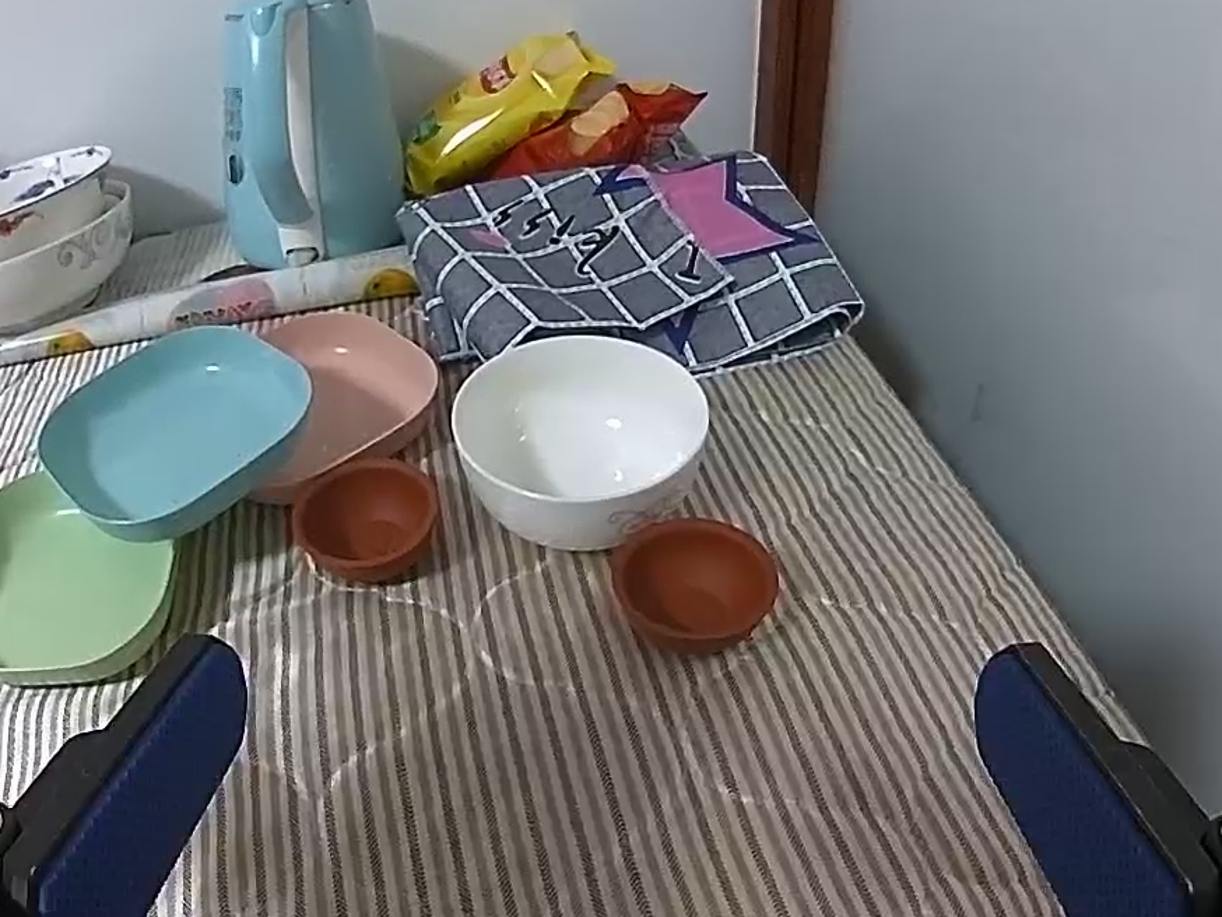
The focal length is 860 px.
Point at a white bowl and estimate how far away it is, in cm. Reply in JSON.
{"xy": [575, 432], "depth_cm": 44.7}
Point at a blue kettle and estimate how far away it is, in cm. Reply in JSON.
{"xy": [311, 141], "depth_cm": 55.1}
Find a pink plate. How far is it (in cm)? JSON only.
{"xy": [372, 375], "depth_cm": 51.3}
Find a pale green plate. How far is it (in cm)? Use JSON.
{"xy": [38, 603], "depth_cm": 36.5}
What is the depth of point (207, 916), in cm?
25.7
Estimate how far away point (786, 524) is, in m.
0.427
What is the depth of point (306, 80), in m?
0.529
